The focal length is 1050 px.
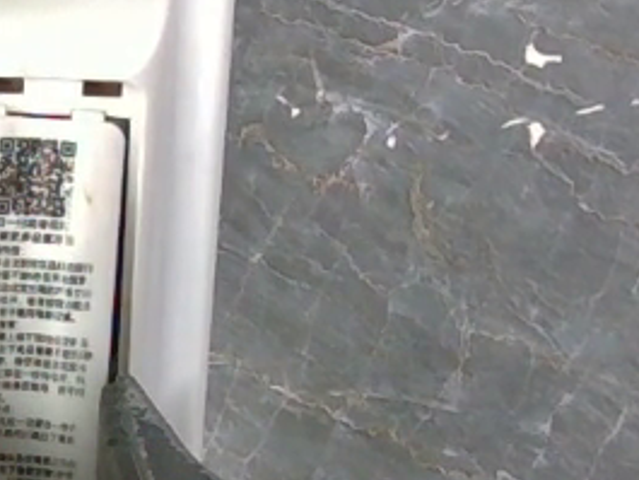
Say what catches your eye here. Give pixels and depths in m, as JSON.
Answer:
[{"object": "labelled battery cover", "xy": [42, 276], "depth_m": 0.136}]

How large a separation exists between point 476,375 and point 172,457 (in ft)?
0.743

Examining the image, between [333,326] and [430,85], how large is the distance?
0.083m

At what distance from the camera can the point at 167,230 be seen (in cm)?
14.7

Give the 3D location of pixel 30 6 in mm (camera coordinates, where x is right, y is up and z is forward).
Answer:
(-38, 31, 136)

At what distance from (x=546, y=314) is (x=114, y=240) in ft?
0.709

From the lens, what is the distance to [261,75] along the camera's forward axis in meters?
0.350

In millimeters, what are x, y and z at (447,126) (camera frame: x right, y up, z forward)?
(37, 35, 347)

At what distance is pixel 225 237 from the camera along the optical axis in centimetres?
33.5

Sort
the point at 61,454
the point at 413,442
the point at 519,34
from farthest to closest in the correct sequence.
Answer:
the point at 519,34, the point at 413,442, the point at 61,454

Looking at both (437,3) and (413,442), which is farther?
(437,3)

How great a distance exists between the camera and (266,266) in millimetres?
333

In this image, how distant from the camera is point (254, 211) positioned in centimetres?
33.8

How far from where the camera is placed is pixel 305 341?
1.076 ft

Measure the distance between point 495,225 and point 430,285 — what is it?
0.027 meters

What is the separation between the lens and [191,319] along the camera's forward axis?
153mm

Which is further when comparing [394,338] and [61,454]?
[394,338]

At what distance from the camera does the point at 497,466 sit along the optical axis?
1.052ft
